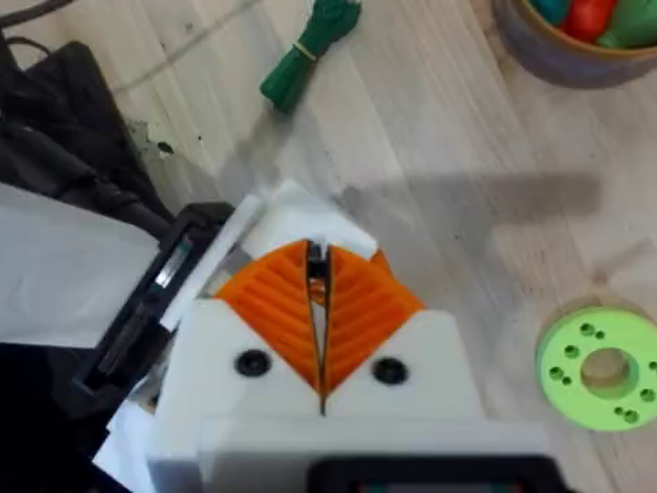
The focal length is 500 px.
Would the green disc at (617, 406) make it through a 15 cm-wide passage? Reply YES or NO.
YES.
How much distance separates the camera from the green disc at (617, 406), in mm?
Around 355 mm.
